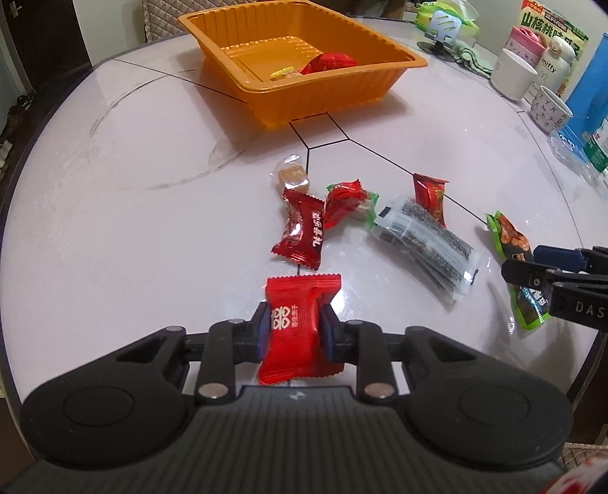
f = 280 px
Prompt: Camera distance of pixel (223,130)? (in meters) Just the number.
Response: 0.258

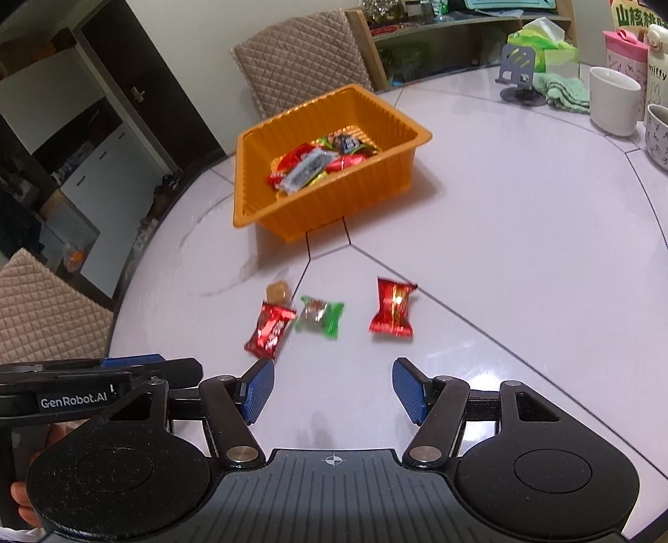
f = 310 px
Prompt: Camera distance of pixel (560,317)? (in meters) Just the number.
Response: 0.195

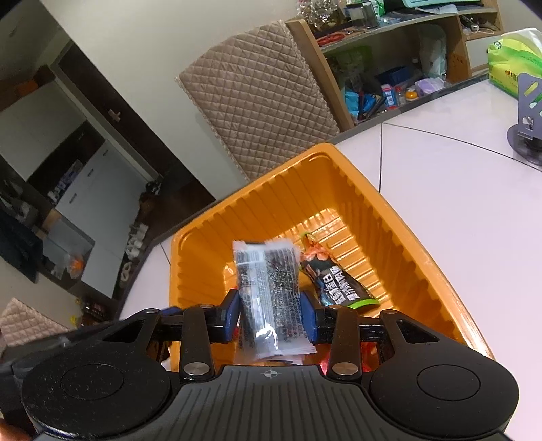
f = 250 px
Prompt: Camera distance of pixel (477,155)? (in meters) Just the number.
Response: 0.219

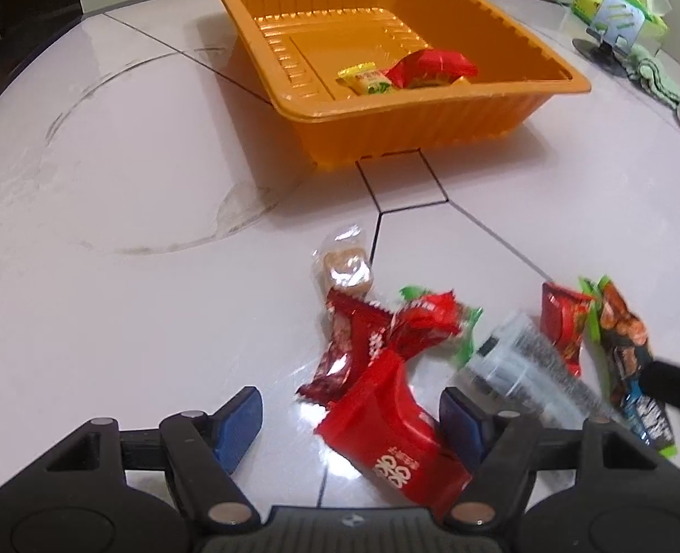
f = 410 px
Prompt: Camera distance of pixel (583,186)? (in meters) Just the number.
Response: 0.270

